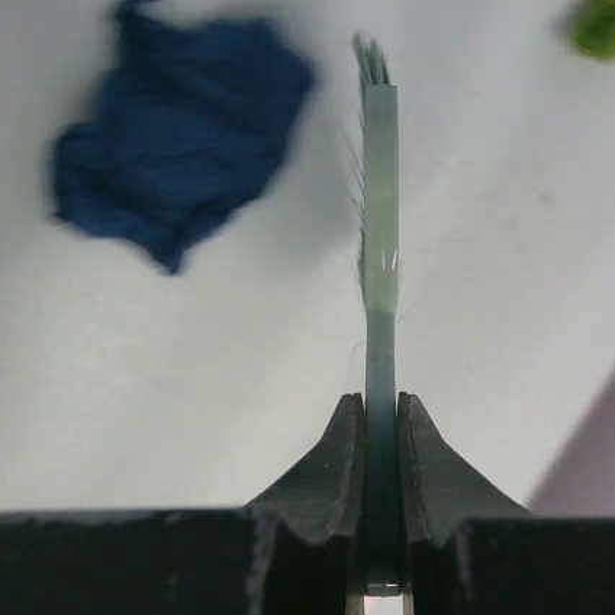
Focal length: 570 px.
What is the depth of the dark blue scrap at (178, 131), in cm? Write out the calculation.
Physical size ≈ 10.7 cm
Endpoints: (130, 240), (227, 22)
Size in the image = √((227 − 130)² + (240 − 22)²) = 239 px
Distance = focal length × physical size / size in the image = 570 × 10.7 / 239 = 25.5 cm
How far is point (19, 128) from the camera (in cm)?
22.9
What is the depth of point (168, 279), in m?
0.278
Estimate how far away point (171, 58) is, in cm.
24.2
